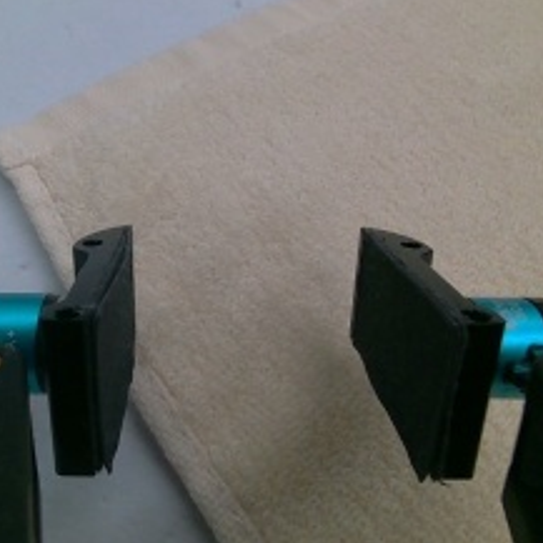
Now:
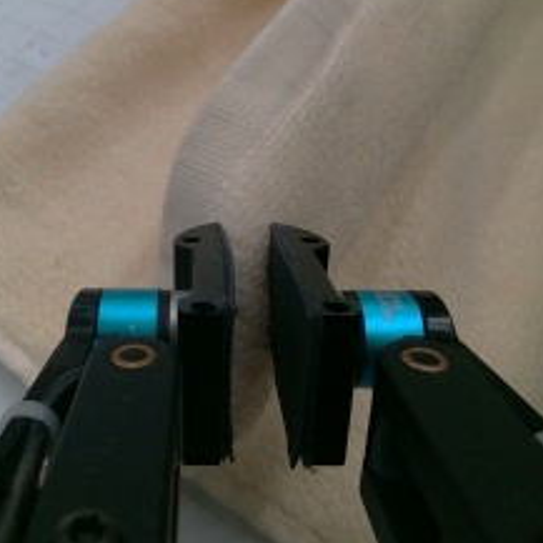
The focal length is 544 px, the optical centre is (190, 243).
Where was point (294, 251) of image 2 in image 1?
on the gripper
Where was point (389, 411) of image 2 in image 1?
on the gripper
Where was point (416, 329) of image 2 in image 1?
on the gripper
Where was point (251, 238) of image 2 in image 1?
moved
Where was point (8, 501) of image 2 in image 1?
on the gripper
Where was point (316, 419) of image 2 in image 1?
on the gripper
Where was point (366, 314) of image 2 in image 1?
on the gripper
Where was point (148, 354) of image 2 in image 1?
on the gripper
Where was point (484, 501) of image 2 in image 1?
on the gripper
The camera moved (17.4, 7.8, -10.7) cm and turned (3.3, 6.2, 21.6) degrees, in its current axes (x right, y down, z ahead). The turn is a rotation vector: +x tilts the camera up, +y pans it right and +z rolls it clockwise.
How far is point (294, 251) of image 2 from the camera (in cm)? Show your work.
Same point in image 1: it moves with the camera, so can't triangulate
Estimated depth ~ 9.3 cm
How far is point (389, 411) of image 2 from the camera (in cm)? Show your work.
Same point in image 1: it moves with the camera, so can't triangulate
Estimated depth ~ 6.7 cm
